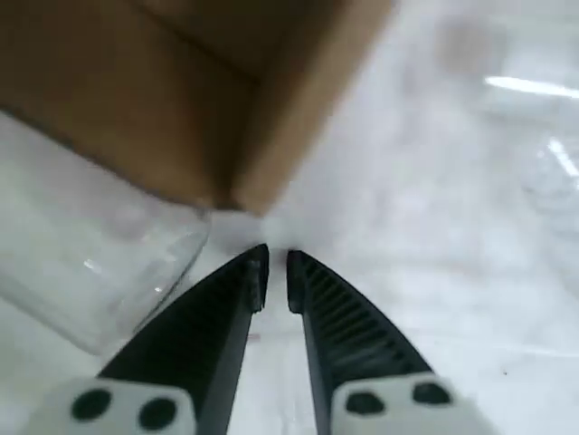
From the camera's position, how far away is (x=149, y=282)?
5.52 inches

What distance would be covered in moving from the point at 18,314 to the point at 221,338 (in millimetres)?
102

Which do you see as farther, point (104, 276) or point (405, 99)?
point (104, 276)

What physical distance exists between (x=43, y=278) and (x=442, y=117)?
5.45 inches

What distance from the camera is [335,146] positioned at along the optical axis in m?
0.112

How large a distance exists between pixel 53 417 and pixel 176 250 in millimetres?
69

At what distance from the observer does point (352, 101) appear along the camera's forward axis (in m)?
0.106

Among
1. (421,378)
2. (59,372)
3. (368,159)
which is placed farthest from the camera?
(59,372)

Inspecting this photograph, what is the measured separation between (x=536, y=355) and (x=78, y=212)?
160mm

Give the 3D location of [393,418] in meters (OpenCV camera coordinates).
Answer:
(0.017, 0.035, 0.071)

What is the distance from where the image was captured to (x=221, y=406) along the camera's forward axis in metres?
0.091

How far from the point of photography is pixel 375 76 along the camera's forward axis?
101 mm

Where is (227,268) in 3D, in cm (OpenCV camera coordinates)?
(-2.1, 1.5, 11.9)

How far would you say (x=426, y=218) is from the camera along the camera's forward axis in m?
0.117

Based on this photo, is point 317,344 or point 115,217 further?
point 115,217

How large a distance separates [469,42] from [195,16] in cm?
6.4

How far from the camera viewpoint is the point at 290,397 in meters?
0.160

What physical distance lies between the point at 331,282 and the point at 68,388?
67 mm

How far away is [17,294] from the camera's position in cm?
14.6

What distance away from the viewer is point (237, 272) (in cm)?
11.8

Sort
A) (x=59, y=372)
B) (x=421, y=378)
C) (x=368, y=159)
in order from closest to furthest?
(x=421, y=378) < (x=368, y=159) < (x=59, y=372)

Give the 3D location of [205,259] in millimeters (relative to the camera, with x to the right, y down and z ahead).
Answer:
(-30, 14, 134)

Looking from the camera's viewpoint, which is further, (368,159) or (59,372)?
(59,372)
